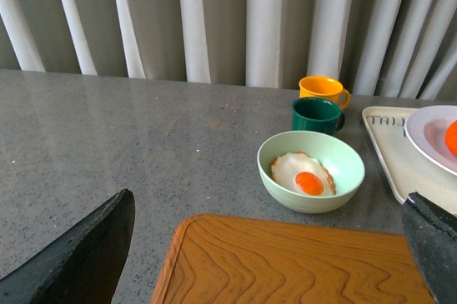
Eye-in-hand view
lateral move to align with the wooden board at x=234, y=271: left by 0.01m
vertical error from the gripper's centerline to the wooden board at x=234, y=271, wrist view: down by 0.21m
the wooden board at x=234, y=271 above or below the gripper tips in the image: below
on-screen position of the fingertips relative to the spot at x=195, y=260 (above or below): above
